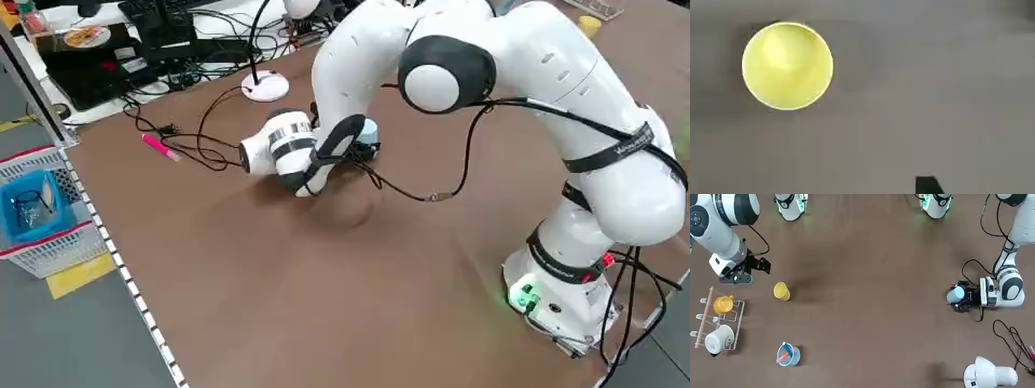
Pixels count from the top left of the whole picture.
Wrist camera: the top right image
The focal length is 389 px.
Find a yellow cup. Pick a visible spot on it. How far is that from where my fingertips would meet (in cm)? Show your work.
Where the fingertips would meet: pixel (805, 179), depth ~ 15.6 cm
Yellow cup: pixel (787, 65), depth ~ 38.2 cm
Forward = object depth - fingertip depth = 38.2 - 15.6 = 22.6 cm
Right of the fingertips ~ -3.0 cm
Down from the fingertips ~ -3.3 cm
Total distance = sqrt(forward**2 + right**2 + down**2) = sqrt(22.6**2 + (-3.0)**2 + (-3.3)**2) = 23.0 cm
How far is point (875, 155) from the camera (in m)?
0.44
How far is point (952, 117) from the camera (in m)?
0.43
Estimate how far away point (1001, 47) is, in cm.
41.5
